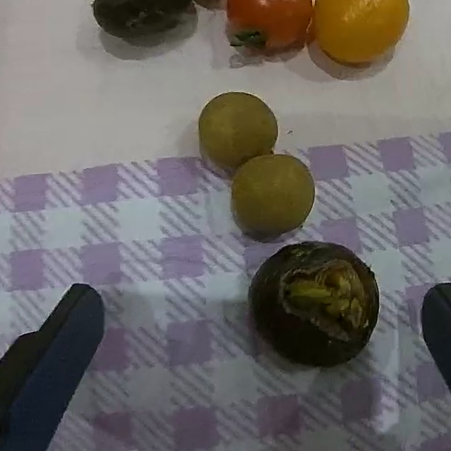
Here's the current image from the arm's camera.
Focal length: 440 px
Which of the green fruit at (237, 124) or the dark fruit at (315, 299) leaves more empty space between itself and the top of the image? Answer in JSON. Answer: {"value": "the dark fruit"}
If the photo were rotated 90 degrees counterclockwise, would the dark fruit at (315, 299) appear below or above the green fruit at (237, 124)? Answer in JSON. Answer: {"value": "above"}
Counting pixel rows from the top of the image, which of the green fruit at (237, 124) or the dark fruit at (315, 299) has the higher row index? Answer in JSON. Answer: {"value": "the dark fruit"}
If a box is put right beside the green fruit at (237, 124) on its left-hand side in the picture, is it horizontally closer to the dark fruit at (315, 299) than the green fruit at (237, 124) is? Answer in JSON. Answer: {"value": "no"}
